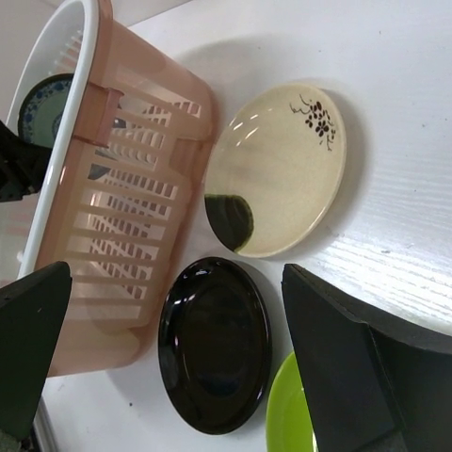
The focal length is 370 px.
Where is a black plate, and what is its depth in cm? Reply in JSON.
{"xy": [215, 330], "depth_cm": 33.5}
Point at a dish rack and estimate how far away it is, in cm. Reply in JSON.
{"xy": [139, 115], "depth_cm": 32.4}
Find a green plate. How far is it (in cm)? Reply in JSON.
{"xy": [290, 433], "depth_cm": 25.5}
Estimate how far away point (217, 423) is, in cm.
30.0
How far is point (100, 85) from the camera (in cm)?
28.7
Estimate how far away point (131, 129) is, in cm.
32.2
